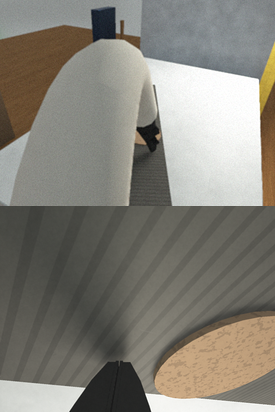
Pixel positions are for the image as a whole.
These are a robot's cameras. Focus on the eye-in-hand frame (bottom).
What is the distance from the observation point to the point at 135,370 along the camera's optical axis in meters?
0.110

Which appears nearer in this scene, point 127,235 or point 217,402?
point 127,235

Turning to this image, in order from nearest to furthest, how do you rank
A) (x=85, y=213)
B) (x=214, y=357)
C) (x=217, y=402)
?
1. (x=85, y=213)
2. (x=214, y=357)
3. (x=217, y=402)

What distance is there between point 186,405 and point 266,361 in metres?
0.101

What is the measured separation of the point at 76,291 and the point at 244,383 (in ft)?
0.538

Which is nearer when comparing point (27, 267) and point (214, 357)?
point (27, 267)

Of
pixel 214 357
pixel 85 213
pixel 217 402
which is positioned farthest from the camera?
pixel 217 402

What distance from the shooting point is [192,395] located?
148 millimetres

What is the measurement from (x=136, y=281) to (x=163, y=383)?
8.8cm

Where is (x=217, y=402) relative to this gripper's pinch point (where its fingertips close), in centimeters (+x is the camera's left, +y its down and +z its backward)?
(-10.5, 7.5, -10.0)

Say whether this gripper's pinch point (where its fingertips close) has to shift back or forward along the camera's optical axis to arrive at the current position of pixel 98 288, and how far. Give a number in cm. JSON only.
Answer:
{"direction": "back", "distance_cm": 3.5}

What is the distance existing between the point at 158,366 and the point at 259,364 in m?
0.081

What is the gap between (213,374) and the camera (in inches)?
4.91

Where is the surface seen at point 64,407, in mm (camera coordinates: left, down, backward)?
(59, 80, -136)

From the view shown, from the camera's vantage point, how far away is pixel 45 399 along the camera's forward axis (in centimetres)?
12.1

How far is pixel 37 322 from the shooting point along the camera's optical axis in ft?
0.228

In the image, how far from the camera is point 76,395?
0.125m

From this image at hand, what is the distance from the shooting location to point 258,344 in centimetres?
10.5

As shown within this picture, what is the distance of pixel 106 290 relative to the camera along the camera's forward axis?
0.064m

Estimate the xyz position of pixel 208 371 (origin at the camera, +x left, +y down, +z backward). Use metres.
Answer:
(-0.051, 0.045, -0.120)

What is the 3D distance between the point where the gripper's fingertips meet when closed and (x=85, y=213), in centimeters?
8.1

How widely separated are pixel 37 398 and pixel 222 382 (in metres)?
0.142

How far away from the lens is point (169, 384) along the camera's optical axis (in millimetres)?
123

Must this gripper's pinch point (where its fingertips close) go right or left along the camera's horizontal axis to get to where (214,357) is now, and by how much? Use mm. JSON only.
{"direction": "right", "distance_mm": 59}

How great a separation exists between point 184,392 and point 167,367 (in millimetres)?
53

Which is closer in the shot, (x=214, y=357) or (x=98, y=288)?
(x=98, y=288)

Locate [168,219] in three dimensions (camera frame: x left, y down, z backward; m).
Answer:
(-0.010, -0.027, -0.051)
